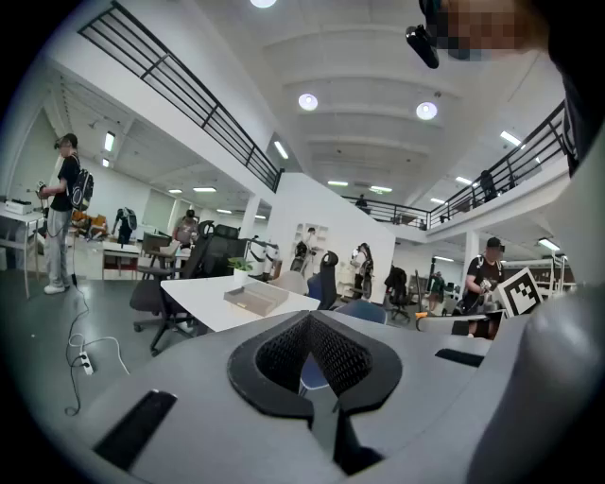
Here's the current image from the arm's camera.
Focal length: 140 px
Does the surface at x=284, y=243 or the surface at x=405, y=289 sit farther from the camera? Format: JSON

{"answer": "surface at x=284, y=243"}

Could you check which is nearer to the camera, the surface at x=201, y=183 or the container at x=257, y=297? Format: JSON

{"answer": "container at x=257, y=297"}

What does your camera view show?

It shows a bright, open indoor workspace with people, tables and office chairs, seen past a dark gripper in the foreground.

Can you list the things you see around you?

I can see people, office chairs, a white table with a tray and a small plant, a power strip with cables, railings, ceiling lights and a black-and-white marker board.

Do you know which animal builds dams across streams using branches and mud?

Beavers build dams from branches and mud.

Any idea how far the surface at x=405, y=289 is from the container at x=257, y=297? Report lengths in m. Format: JSON

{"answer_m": 3.21}

how far is the surface at x=249, y=256 from the surface at x=347, y=203 in real life
Report lengths in m. Format: JSON

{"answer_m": 3.07}

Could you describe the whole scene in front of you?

I'm looking through a wide-angle lens at a large white room with an upper level edged by dark railings. Several people are standing around the room, some wearing caps and backpacks, among desks and chairs. Nearby is a white table holding a shallow tray, and a person is partly visible close to the camera at the top right.

